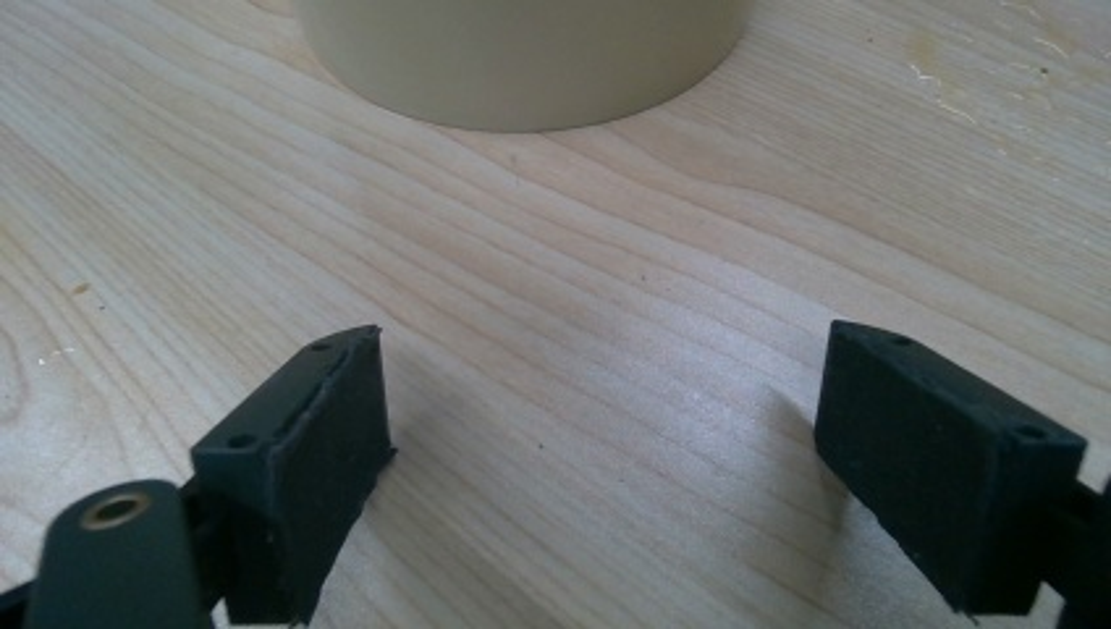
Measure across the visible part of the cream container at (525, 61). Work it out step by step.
True size ≈ 10.0 cm
Edges: (326, 66), (716, 66)
Size in pixels = 716 − 326 = 390 px
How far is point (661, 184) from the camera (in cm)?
13.0
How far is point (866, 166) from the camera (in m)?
0.133
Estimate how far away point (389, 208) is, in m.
0.127
